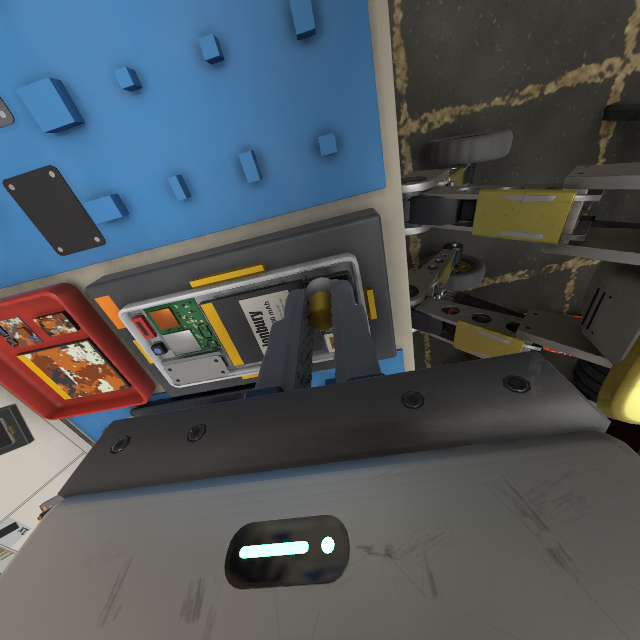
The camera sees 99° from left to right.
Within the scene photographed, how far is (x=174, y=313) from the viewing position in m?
0.187

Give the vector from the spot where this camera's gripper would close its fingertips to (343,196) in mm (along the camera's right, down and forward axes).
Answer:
(13, -65, 14)

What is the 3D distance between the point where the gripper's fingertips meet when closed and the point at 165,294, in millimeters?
110

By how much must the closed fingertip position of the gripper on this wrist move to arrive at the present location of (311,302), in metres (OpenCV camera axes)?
(-0.006, 0.002, -0.008)

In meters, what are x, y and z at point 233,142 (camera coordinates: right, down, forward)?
(-0.049, -0.100, 0.152)

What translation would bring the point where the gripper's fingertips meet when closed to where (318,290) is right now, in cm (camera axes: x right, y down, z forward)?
(-0.2, -0.6, 0.3)

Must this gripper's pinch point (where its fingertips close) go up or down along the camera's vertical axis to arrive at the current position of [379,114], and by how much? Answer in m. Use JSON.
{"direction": "up", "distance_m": 0.101}

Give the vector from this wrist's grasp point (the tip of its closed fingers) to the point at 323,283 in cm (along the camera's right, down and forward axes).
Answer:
(0.1, -1.0, 0.3)

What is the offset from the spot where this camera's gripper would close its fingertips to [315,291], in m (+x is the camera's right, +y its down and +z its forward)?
(-0.004, -0.005, 0.004)

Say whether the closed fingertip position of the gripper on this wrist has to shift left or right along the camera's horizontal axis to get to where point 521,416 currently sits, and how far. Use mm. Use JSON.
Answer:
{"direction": "right", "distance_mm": 36}

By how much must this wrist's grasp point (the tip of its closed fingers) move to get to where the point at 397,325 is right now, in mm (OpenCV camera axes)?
(63, 16, 70)

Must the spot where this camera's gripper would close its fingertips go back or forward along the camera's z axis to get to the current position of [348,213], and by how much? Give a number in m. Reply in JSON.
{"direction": "forward", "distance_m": 0.020}

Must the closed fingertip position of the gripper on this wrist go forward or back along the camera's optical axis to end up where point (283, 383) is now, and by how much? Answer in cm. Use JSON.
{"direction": "back", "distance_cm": 6.3}

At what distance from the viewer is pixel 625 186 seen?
307 millimetres

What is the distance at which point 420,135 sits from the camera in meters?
0.813

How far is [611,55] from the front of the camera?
0.716 metres

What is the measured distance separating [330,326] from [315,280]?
3.2 cm

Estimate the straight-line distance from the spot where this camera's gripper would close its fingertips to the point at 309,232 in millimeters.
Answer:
42
